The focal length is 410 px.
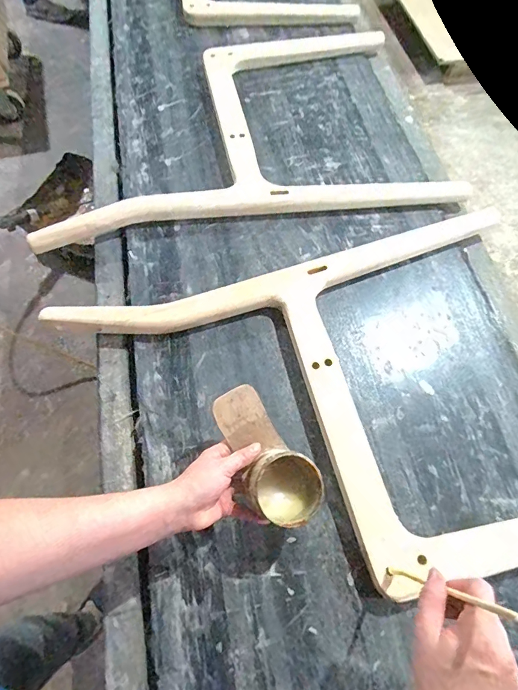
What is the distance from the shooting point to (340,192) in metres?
0.760

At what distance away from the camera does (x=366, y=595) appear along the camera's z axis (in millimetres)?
496

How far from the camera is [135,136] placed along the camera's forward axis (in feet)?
2.750

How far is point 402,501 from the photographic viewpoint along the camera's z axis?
542 millimetres

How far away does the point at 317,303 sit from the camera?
65.2 cm

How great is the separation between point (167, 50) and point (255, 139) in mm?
382

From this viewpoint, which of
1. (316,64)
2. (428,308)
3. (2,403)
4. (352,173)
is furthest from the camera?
(2,403)

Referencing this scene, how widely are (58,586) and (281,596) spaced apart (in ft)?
2.910

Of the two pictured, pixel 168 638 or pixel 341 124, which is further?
pixel 341 124

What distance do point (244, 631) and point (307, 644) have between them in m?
0.074

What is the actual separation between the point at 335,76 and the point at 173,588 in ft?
3.403

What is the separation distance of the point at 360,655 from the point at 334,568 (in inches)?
3.55

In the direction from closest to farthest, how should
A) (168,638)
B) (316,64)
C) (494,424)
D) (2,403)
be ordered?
(168,638) < (494,424) < (316,64) < (2,403)

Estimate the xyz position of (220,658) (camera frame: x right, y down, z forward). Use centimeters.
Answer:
(-4.4, 35.4, 46.4)

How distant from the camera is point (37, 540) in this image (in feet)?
1.133

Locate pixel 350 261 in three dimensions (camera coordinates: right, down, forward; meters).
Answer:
(0.153, -0.140, 0.688)

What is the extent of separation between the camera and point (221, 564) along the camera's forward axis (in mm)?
505

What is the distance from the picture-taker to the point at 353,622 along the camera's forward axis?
1.584ft

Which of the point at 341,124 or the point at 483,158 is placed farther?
the point at 483,158

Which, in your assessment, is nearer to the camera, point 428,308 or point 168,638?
point 168,638

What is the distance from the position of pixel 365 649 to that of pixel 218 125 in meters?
0.887

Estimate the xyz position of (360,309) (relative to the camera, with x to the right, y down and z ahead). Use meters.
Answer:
(0.165, -0.058, 0.668)

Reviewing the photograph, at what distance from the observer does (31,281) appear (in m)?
1.528
